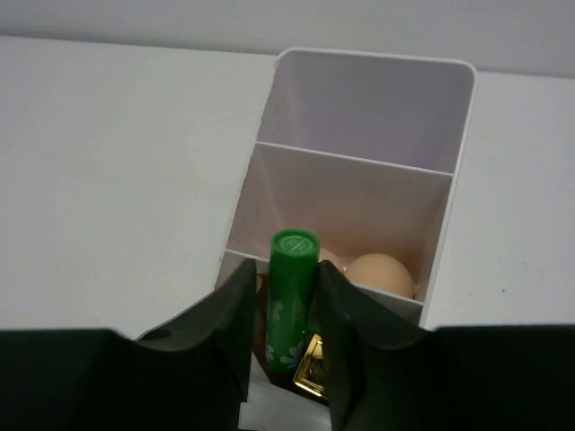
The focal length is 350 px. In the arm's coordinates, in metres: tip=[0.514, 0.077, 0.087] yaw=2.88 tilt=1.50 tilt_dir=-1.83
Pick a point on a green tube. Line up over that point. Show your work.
Green tube: at (294, 246)
Spot straight below the gripper: (287, 271)
Error right in the image ≈ 0.006 m
Error up in the image ≈ -0.004 m
Image right, in the arm's axes = (cos(yaw), sin(yaw)) = (cos(2.88), sin(2.88)) = (-0.966, 0.259)
Image up, in the arm's axes = (-sin(yaw), cos(yaw)) = (-0.259, -0.966)
Move = error right × image right + error up × image up = 0.006 × (-0.966, 0.259) + (-0.004) × (-0.259, -0.966) = (-0.005, 0.005) m
Target = tip + move = (0.514, 0.077) + (-0.005, 0.005) = (0.509, 0.082) m
Distance to move = √((-0.005)² + 0.005²) = 0.007 m
Already lined up (within 0.02 m)? 0.007 < 0.02, so yes
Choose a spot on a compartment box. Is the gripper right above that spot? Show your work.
Compartment box: at (354, 163)
Spot straight below the gripper: (287, 271)
Error right in the image ≈ 0.034 m
Error up in the image ≈ 0.044 m
Image right, in the arm's axes = (cos(yaw), sin(yaw)) = (cos(2.88), sin(2.88)) = (-0.966, 0.259)
Image up, in the arm's axes = (-sin(yaw), cos(yaw)) = (-0.259, -0.966)
Move = error right × image right + error up × image up = 0.034 × (-0.966, 0.259) + 0.044 × (-0.259, -0.966) = (-0.044, -0.034) m
Target = tip + move = (0.514, 0.077) + (-0.044, -0.034) = (0.470, 0.043) m
Distance to move = √((-0.044)² + (-0.034)²) = 0.056 m
Lined up (within 0.02 m)? 0.056 ≥ 0.02, so no
